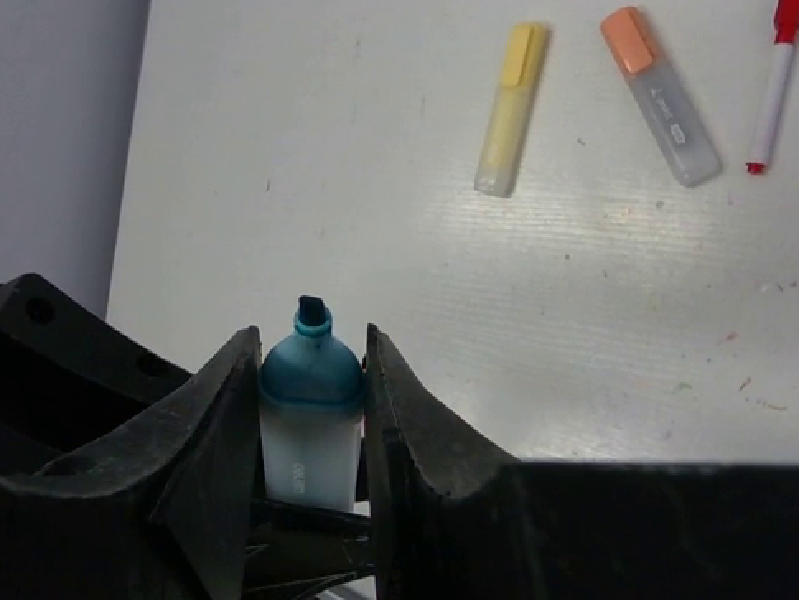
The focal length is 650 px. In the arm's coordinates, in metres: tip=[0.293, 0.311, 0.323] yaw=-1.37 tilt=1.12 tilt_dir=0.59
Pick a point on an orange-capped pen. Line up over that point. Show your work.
Orange-capped pen: pixel (661, 117)
Spot straight below the gripper: (313, 347)
Offset right in the picture ≈ 0.018 m
Offset up in the picture ≈ 0.131 m
Picture right, in the arm's axes = (cos(yaw), sin(yaw)) = (cos(-1.37), sin(-1.37)) = (0.199, -0.980)
Picture up, in the arm's axes = (-sin(yaw), cos(yaw)) = (0.980, 0.199)
Move = offset right × picture right + offset up × picture up = 0.018 × (0.199, -0.980) + 0.131 × (0.980, 0.199) = (0.132, 0.008) m
Goal = tip + move = (0.293, 0.311) + (0.132, 0.008) = (0.425, 0.319) m
Length of the move = √(0.132² + 0.008²) = 0.132 m
Lined up already (within 0.02 m)? 0.132 ≥ 0.02, so no
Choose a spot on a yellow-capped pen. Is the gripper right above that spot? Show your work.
Yellow-capped pen: pixel (513, 106)
Spot straight below the gripper: (313, 347)
Offset right in the picture ≈ -0.076 m (measured in the arm's xy plane; from this camera angle, the point appears right of the landing spot)
Offset up in the picture ≈ 0.159 m
Picture right, in the arm's axes = (cos(yaw), sin(yaw)) = (cos(-1.37), sin(-1.37)) = (0.199, -0.980)
Picture up, in the arm's axes = (-sin(yaw), cos(yaw)) = (0.980, 0.199)
Move = offset right × picture right + offset up × picture up = -0.076 × (0.199, -0.980) + 0.159 × (0.980, 0.199) = (0.141, 0.106) m
Goal = tip + move = (0.293, 0.311) + (0.141, 0.106) = (0.434, 0.417) m
Length of the move = √(0.141² + 0.106²) = 0.176 m
Lined up (within 0.02 m)? 0.176 ≥ 0.02, so no
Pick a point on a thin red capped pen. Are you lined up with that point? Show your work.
Thin red capped pen: pixel (776, 76)
Spot straight below the gripper: (313, 347)
Offset right in the picture ≈ 0.075 m
Offset up in the picture ≈ 0.145 m
Picture right, in the arm's axes = (cos(yaw), sin(yaw)) = (cos(-1.37), sin(-1.37)) = (0.199, -0.980)
Picture up, in the arm's axes = (-sin(yaw), cos(yaw)) = (0.980, 0.199)
Move = offset right × picture right + offset up × picture up = 0.075 × (0.199, -0.980) + 0.145 × (0.980, 0.199) = (0.157, -0.045) m
Goal = tip + move = (0.293, 0.311) + (0.157, -0.045) = (0.450, 0.266) m
Length of the move = √(0.157² + (-0.045)²) = 0.163 m
Lined up (within 0.02 m)? 0.163 ≥ 0.02, so no
